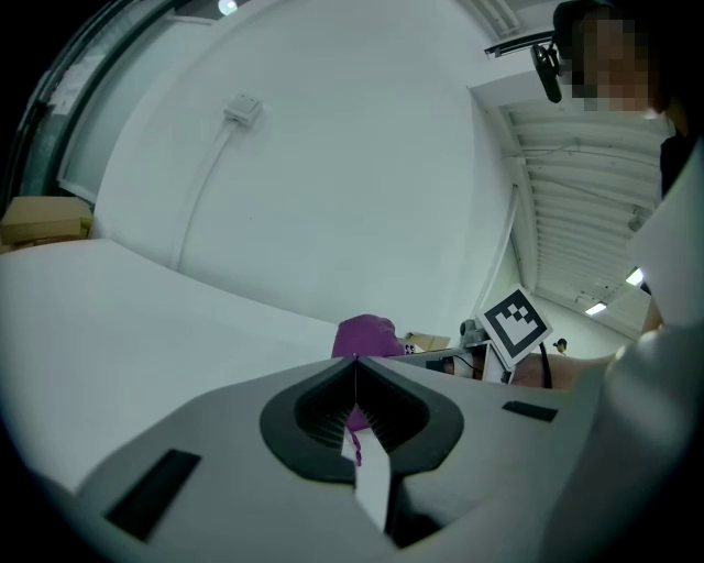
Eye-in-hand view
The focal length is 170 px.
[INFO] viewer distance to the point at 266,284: 47.1 centimeters
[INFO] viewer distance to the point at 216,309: 29.1 centimeters
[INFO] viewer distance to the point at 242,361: 21.0 centimeters
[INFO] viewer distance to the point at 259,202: 39.5 centimeters
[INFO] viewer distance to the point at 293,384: 6.5 centimeters
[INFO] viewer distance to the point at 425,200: 66.7 centimeters
